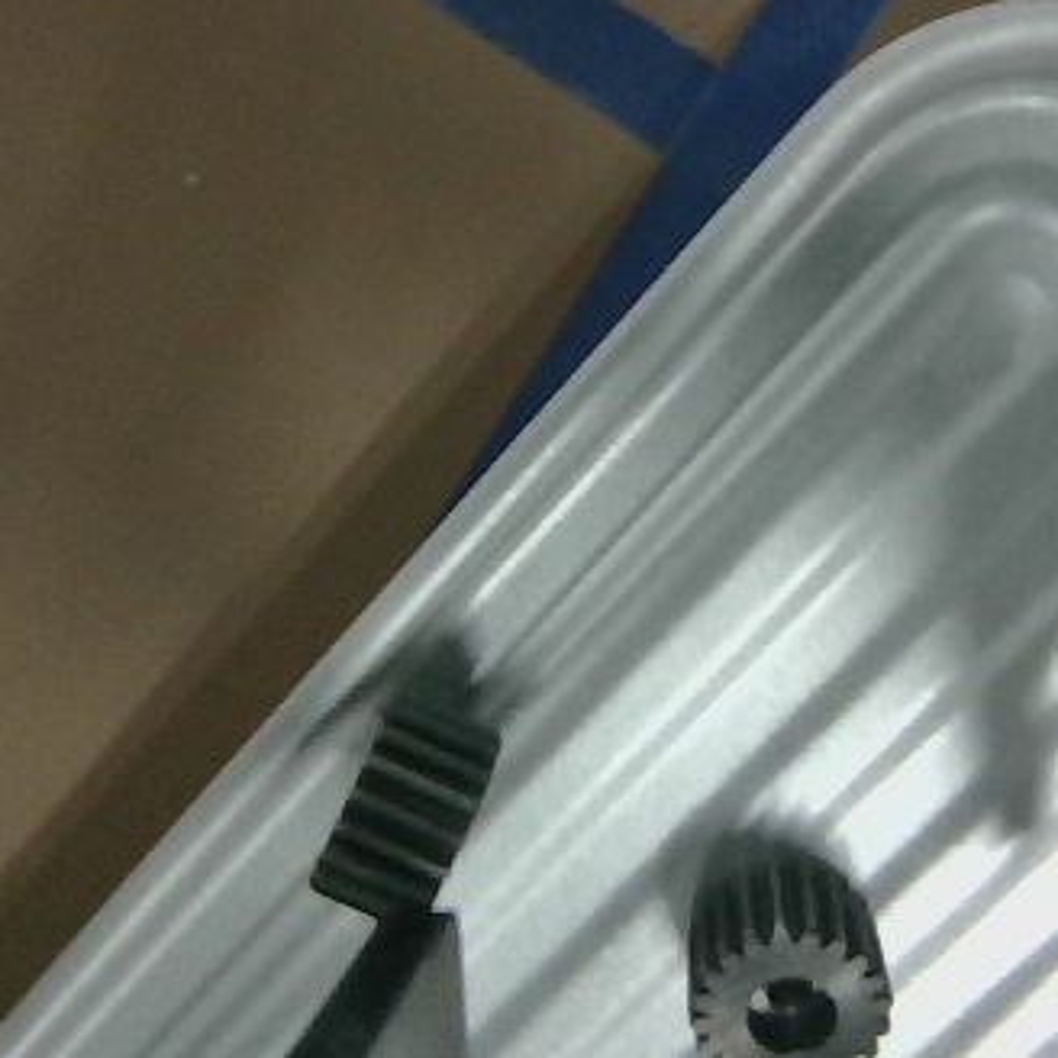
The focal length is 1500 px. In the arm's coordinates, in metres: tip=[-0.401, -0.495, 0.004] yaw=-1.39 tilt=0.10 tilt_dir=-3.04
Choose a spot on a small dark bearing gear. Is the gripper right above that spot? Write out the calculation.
Small dark bearing gear: pixel (795, 1008)
Where the gripper would land: (762, 952)
Gap right in the image ≈ 0.004 m
Gap up in the image ≈ -0.007 m
Image right, in the arm's axes = (cos(yaw), sin(yaw)) = (cos(-1.39), sin(-1.39)) = (0.180, -0.984)
Image up, in the arm's axes = (-sin(yaw), cos(yaw)) = (0.984, 0.180)
Move = gap right × image right + gap up × image up = 0.004 × (0.180, -0.984) + (-0.007) × (0.984, 0.180) = (-0.006, -0.005) m
New position = tip + move = (-0.401, -0.495) + (-0.006, -0.005) = (-0.407, -0.500) m
Distance to move = √((-0.006)² + (-0.005)²) = 0.008 m
Lined up (within 0.02 m)? 0.008 < 0.02, so yes
